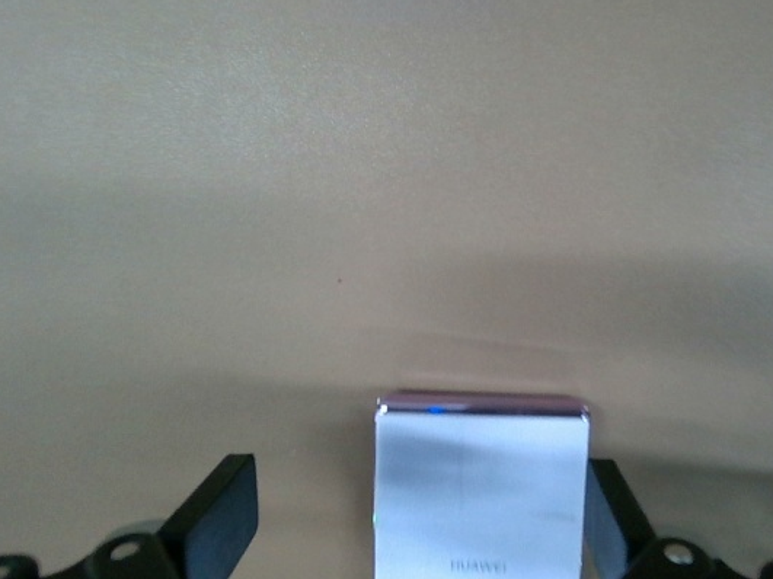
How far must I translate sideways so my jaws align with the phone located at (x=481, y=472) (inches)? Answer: 0.7 inches to the right
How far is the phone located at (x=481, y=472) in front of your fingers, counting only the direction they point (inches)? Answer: Approximately 1.2 inches
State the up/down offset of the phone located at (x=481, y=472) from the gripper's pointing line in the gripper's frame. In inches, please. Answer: 0.6 inches down
